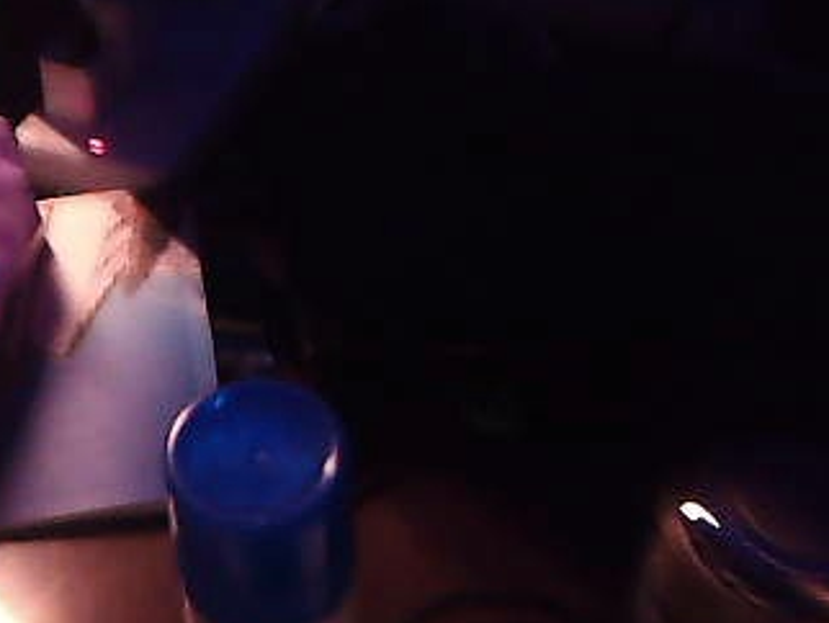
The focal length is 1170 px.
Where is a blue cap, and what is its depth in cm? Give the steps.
Pixel: (256, 454)
Endpoints: (173, 517), (345, 502)
Size in the image = sqrt((345 - 173)^2 + (517 - 502)^2) = 173 px
Actual size ≈ 3.4 cm
Distance from the camera = focal length * actual size / size in the image = 1170 * 3.4 / 173 = 23.0 cm
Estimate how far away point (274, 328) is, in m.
0.463
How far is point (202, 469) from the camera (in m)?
0.231
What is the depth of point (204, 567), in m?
0.233
